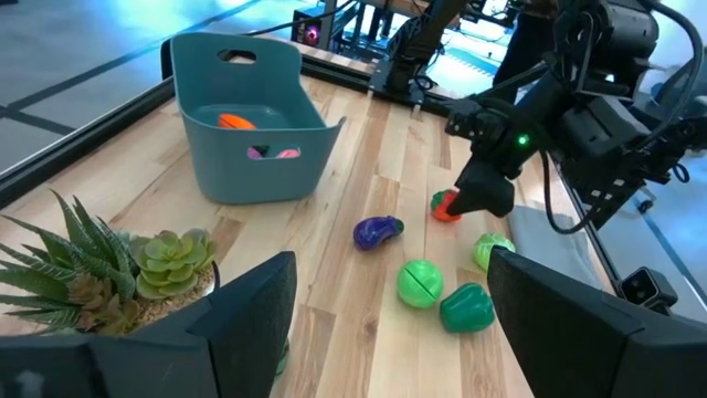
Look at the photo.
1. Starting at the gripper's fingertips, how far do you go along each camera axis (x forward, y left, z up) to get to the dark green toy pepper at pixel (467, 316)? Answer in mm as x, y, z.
254, -103, -97
